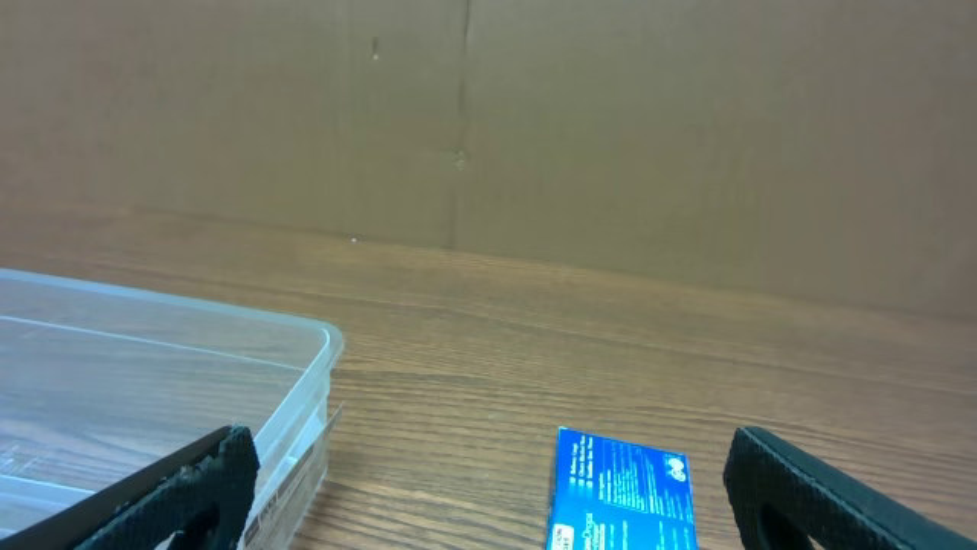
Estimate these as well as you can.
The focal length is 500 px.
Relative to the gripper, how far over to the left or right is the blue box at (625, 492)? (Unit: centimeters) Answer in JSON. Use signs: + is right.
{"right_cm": 7.9}

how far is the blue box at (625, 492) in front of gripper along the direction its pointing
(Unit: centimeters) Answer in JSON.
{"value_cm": 13.2}

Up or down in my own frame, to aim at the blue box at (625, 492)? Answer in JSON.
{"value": "down"}

